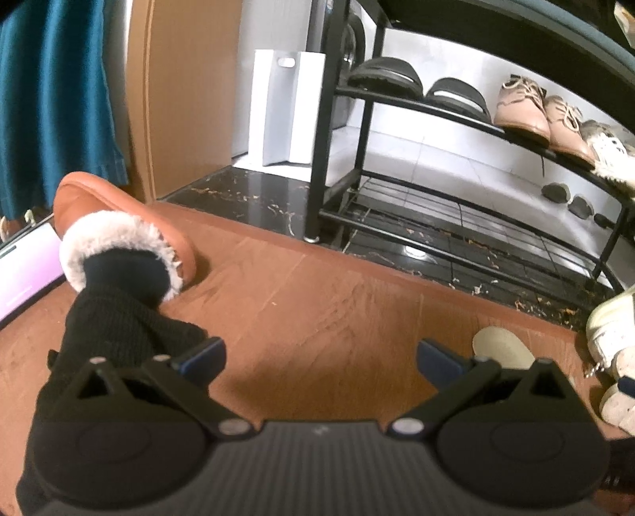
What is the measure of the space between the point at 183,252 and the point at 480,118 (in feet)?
1.381

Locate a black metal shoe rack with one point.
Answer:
[436,167]

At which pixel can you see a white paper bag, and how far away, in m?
[284,111], 0.723 m

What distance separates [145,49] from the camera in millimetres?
368

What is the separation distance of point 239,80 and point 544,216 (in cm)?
120.5

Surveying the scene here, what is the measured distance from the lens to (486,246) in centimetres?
58.3

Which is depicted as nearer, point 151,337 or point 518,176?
point 151,337

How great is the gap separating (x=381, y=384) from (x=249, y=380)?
13.6 centimetres

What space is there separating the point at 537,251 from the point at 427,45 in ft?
4.455

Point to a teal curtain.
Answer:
(55,99)

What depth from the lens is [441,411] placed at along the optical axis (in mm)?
63

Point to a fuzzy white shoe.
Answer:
(611,155)

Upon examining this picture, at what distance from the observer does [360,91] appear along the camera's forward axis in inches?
13.67

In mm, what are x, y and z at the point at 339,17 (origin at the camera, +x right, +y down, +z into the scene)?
(27, -338, 289)

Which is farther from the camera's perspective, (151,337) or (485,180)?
(485,180)

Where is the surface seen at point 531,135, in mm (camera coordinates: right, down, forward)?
(269, -168, 272)

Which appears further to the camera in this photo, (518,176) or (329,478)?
(518,176)

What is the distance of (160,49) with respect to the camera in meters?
0.393

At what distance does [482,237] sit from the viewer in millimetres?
617

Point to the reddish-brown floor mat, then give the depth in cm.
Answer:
(317, 286), 40.6 cm

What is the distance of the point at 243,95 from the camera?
2.449ft

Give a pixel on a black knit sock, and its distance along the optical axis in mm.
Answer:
[127,271], 285 mm

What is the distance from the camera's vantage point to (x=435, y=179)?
0.984 m
